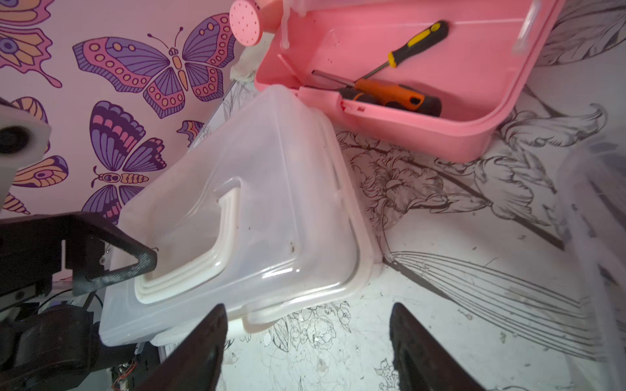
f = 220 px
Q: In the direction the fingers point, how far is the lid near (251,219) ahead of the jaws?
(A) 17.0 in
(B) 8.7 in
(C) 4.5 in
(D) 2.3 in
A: (D)
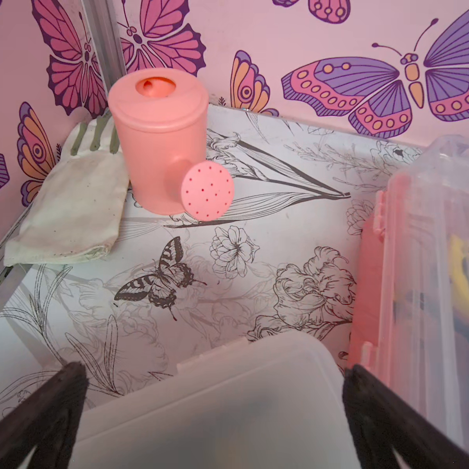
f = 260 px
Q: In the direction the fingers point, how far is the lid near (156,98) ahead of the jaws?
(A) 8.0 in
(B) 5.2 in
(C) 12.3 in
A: (A)
